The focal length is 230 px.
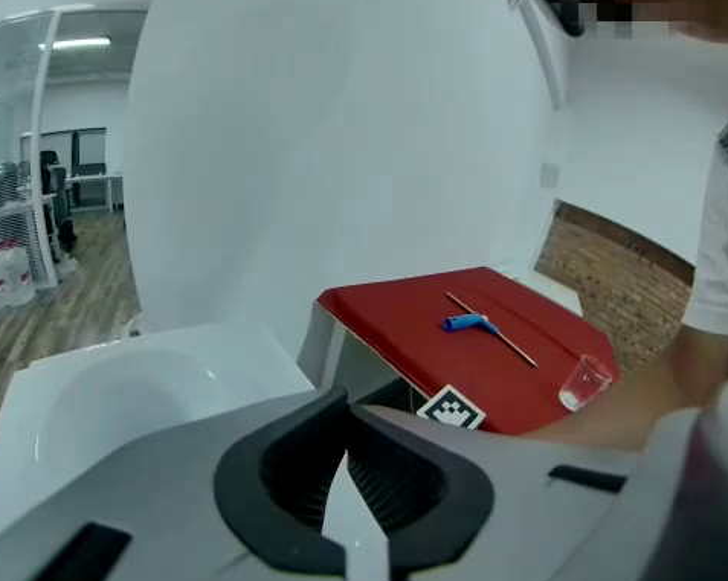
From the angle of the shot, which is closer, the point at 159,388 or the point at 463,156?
the point at 159,388

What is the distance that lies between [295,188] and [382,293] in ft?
1.183

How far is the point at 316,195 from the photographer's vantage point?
0.438m

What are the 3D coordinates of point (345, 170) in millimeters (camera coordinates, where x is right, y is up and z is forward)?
(-36, 255, 453)

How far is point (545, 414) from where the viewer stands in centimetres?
35.6

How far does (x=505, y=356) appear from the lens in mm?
502

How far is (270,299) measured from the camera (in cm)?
47.8

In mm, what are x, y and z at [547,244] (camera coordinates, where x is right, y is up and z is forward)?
(1635, 405, 1766)

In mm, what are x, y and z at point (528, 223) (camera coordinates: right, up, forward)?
(1322, 533, 1617)

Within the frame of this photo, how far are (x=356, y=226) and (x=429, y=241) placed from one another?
35.2 centimetres

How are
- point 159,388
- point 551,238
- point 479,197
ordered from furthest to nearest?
point 551,238
point 479,197
point 159,388

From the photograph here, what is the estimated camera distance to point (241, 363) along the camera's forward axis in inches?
7.76

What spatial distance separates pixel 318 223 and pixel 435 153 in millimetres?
429

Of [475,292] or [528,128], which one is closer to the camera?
[475,292]

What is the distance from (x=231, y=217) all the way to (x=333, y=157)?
230 millimetres

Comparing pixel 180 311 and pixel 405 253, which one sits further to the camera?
pixel 405 253

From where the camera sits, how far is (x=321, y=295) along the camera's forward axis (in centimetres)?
56.8

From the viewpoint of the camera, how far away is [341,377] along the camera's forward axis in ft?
2.453

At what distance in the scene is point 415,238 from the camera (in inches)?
28.84

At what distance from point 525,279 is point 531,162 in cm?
77.2

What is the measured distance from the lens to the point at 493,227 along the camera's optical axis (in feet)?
3.807

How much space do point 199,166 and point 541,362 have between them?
0.827 m

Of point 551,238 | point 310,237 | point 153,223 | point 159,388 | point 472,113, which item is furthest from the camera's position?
point 551,238
